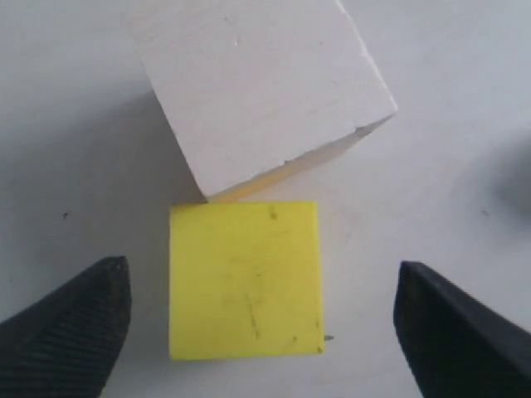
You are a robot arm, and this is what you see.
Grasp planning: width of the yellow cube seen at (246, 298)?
5.7 cm
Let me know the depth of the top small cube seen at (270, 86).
14.9 cm
